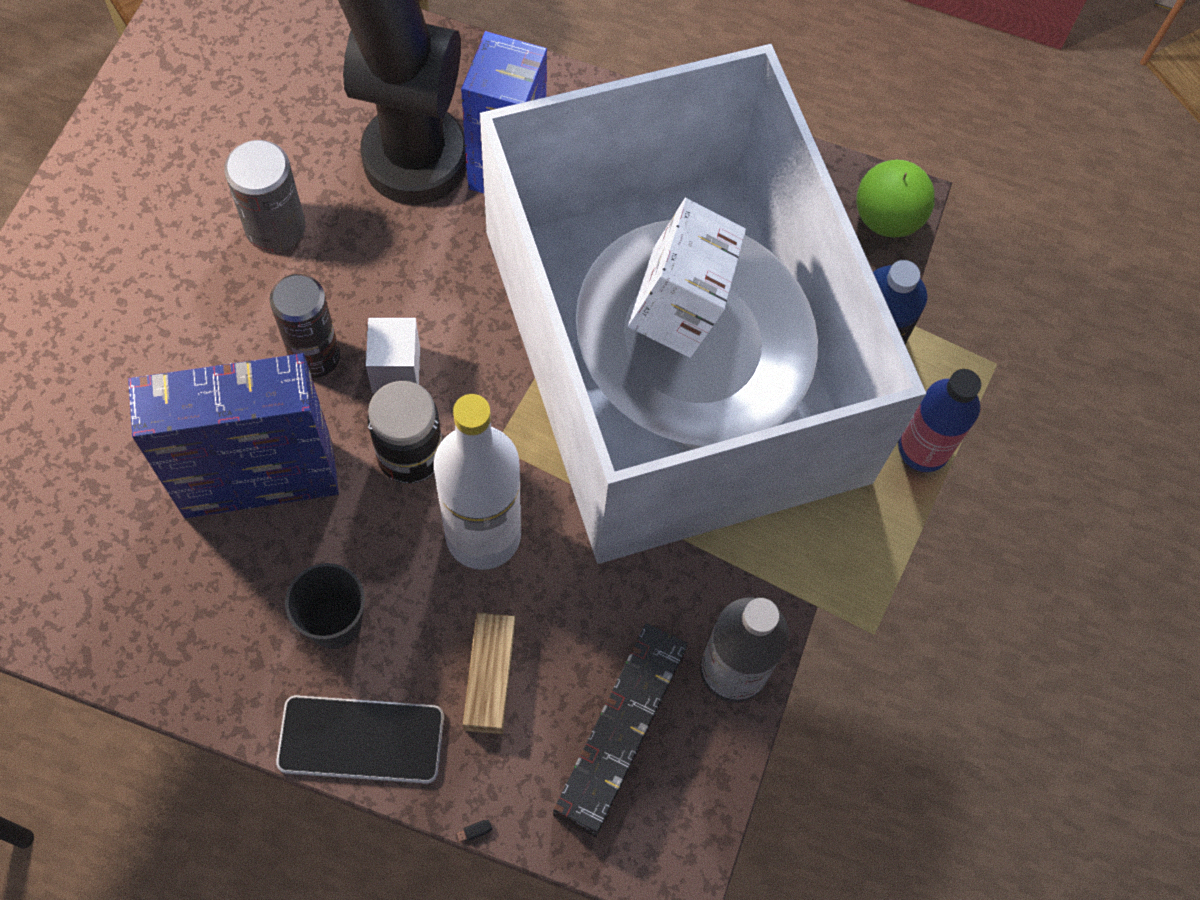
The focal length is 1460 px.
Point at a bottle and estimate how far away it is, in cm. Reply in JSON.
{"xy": [941, 421], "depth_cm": 141.2}
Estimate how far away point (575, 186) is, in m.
1.557
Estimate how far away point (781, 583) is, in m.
1.461
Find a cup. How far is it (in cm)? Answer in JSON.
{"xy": [326, 604], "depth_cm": 142.9}
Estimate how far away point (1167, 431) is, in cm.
248.6
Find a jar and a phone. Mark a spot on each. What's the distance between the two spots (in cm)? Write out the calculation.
Jar: pixel (404, 431), depth ≈ 138.7 cm
Phone: pixel (360, 739), depth ≈ 137.6 cm
Gap across the image ≈ 29.4 cm
Depth gap = 138.7 - 137.6 = 1.1 cm
Straight-line distance = √(gap across the image² + depth gap²) = √(29.4² + 1.1²) = 29.4 cm
